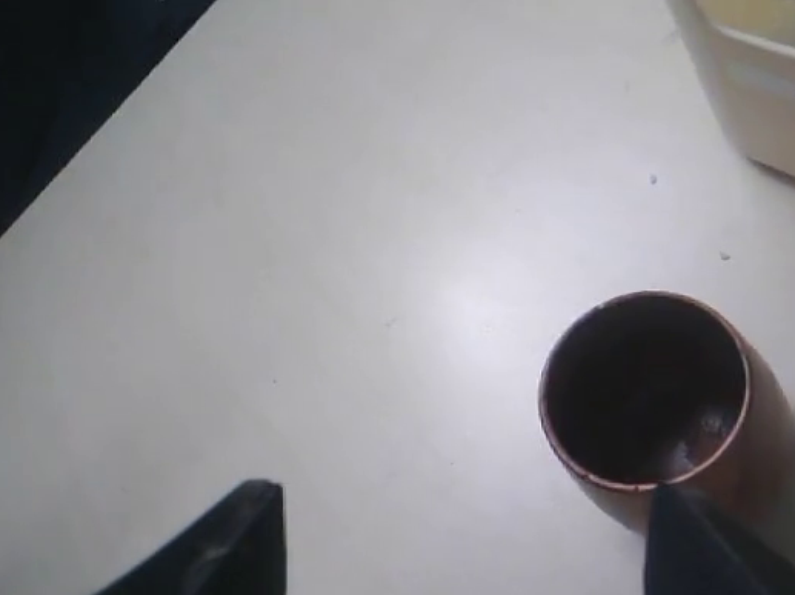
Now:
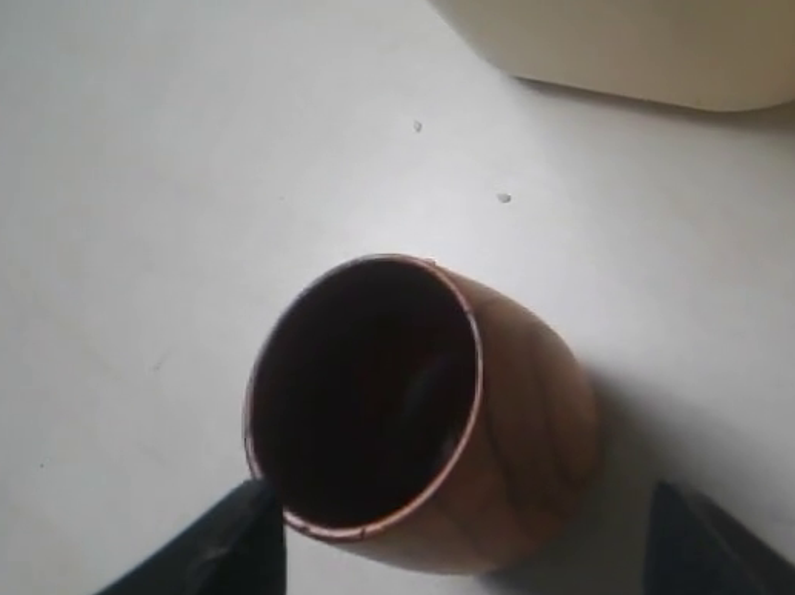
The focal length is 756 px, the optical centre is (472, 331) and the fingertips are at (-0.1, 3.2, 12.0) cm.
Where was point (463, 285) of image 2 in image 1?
[736, 331]
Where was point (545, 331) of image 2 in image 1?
[773, 377]
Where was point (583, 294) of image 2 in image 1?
[785, 352]
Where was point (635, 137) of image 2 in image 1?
out of view
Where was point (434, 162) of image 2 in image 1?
[664, 212]
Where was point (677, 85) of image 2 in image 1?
out of view
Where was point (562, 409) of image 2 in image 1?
[782, 438]
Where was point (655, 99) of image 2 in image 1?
out of view
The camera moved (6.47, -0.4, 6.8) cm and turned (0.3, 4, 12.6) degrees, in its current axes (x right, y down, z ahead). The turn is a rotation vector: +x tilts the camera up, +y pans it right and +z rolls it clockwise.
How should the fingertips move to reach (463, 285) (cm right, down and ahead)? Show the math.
Match in image 1: (736, 331)
Lens distortion: small
Corrected for the turn = (736, 331) rotated by (-0.3, -4, -12.6) degrees = (673, 284)
Disparity in x = 673 - 463 = 210 px
Pixels from centre = 673 - 472 = 201 px
Depth = (focal length · move right - pixels from centre · move ahead) / disparity = (756 · 6.47 - 201 · 6.8) / 210 = (4891.32 - 1366.8) / 210 = 3524.52 / 210 = 16.8 cm
Right of the camera = (x - centre x) · depth / focal length = (463 - 472) · 16.8 / 756 = -0.2 cm
Down from the camera = (y - centre y) · depth / focal length = (285 - 331) · 16.8 / 756 = -1.0 cm
Offset = (right, down, depth) - fingertips = (-0.2, -1.0, 16.8) - (-0.1, 3.2, 12.0) = (-0.1, -4.2, 4.8) cm
Would closing now pinch that exact spot? no
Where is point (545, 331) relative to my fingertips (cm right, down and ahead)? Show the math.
Match in image 1: (773, 377)
Lens distortion: small
Corrected for the turn = (773, 377) rotated by (-0.3, -4, -12.6) degrees = (717, 320)
Disparity in x = 717 - 545 = 172 px
Pixels from centre = 717 - 472 = 245 px
Depth = (focal length · move right - pixels from centre · move ahead) / disparity = (756 · 6.47 - 245 · 6.8) / 172 = (4891.32 - 1666) / 172 = 3225.32 / 172 = 18.8 cm
Right of the camera = (x - centre x) · depth / focal length = (545 - 472) · 18.8 / 756 = 1.8 cm
Down from the camera = (y - centre y) · depth / focal length = (331 - 331) · 18.8 / 756 = 0.0 cm
Offset = (right, down, depth) - fingertips = (1.8, 0.0, 18.8) - (-0.1, 3.2, 12.0) = (1.9, -3.2, 6.8) cm
Would closing now pinch that exact spot? no
